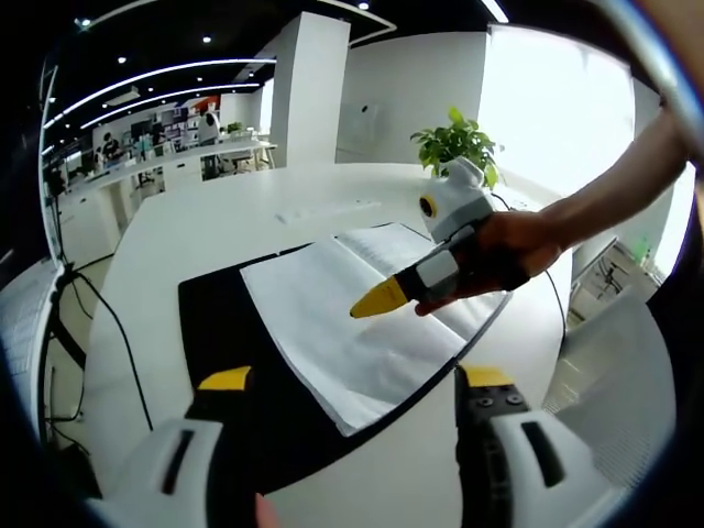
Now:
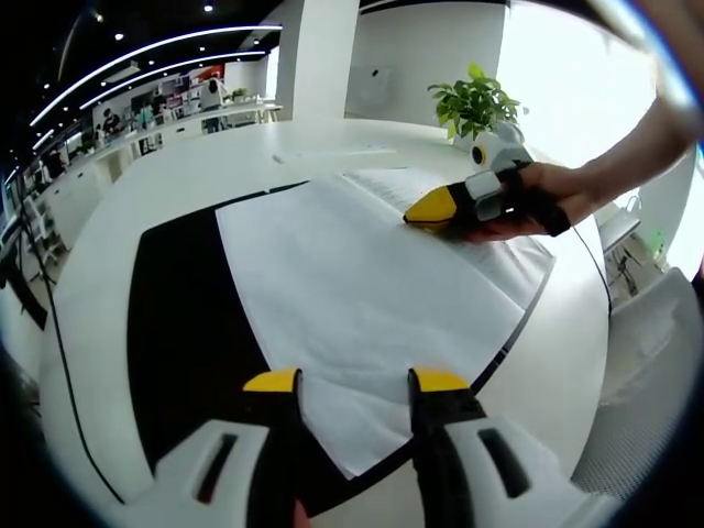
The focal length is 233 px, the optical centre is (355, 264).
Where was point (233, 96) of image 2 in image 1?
[229, 129]
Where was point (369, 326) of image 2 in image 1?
[356, 354]
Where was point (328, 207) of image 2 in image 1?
[326, 269]
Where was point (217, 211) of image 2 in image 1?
[241, 271]
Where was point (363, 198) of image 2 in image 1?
[352, 261]
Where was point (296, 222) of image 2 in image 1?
[304, 283]
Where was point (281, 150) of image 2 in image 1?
[282, 208]
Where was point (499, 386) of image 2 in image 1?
[445, 391]
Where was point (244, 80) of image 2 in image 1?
[239, 112]
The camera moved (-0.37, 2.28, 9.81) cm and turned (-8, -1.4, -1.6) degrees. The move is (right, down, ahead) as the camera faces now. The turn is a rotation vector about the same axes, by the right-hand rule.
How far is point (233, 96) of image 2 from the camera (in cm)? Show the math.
Match in image 1: (229, 129)
Lens distortion: too large to triangulate
Depth by eye ≈ 347.2 cm
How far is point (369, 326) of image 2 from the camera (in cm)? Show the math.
Match in image 1: (356, 354)
Lens distortion: small
With the camera's turn undone = (356, 354) rotated by (8, 1.4, 1.6) degrees = (360, 318)
Parallax in x = 360 − 369 = -9 px, too small to triangulate
Depth by eye ≈ 15.0 cm
